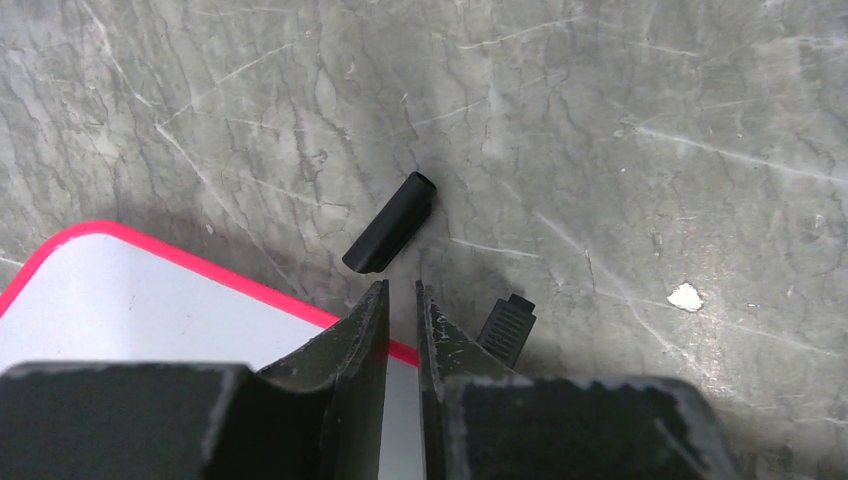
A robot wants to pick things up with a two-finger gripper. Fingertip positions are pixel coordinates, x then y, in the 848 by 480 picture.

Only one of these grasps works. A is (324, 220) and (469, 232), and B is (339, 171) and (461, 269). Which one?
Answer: B

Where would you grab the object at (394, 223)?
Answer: [[341, 269], [452, 177]]

